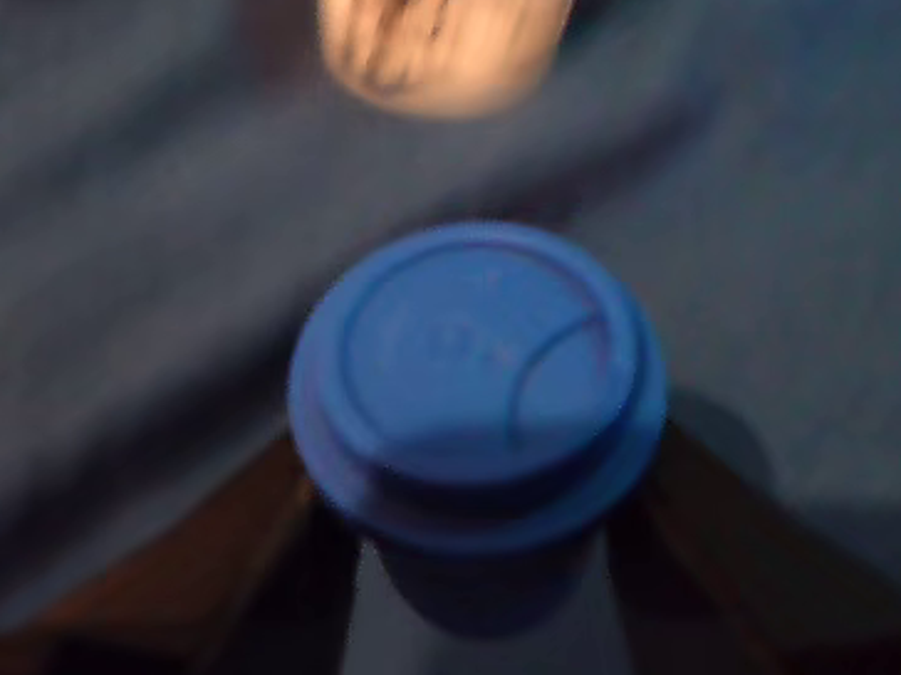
For the cup near 476,399, the width is 3.4 cm.
The wrinkled blue cloth near 8,176 has a depth from the camera of 25.1 cm.
